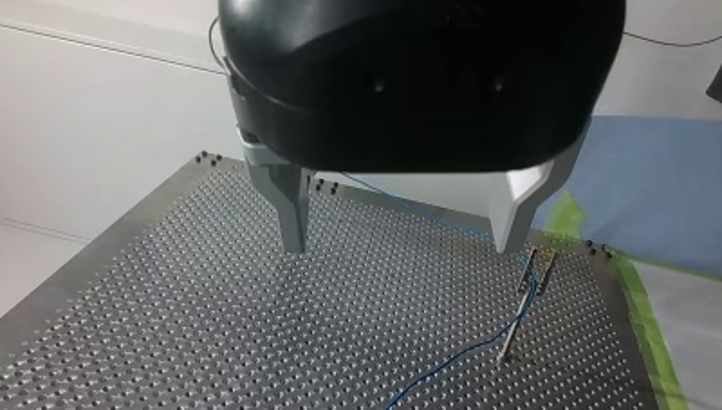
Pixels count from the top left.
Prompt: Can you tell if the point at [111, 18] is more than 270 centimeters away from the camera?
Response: No

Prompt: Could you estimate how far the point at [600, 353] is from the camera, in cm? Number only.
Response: 76.1

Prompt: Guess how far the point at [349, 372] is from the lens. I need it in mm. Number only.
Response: 642

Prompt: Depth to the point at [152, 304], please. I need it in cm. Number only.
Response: 68.7

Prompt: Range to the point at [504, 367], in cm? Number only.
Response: 69.9

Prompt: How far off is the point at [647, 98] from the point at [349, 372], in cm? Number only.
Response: 127.7

